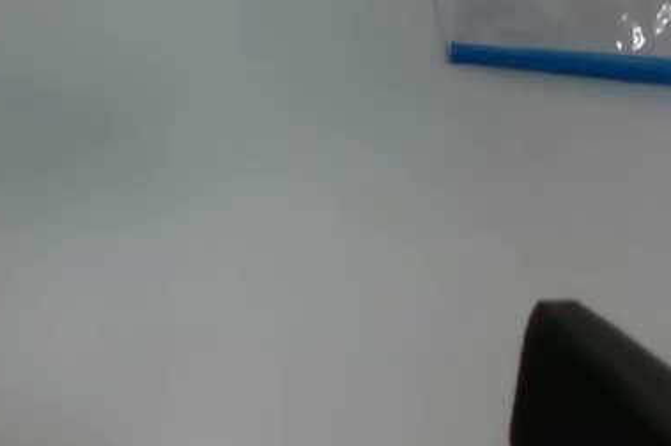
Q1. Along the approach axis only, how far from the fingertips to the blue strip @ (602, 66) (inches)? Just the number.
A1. 11.7

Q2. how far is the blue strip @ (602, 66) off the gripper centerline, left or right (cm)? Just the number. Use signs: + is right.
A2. 16.4

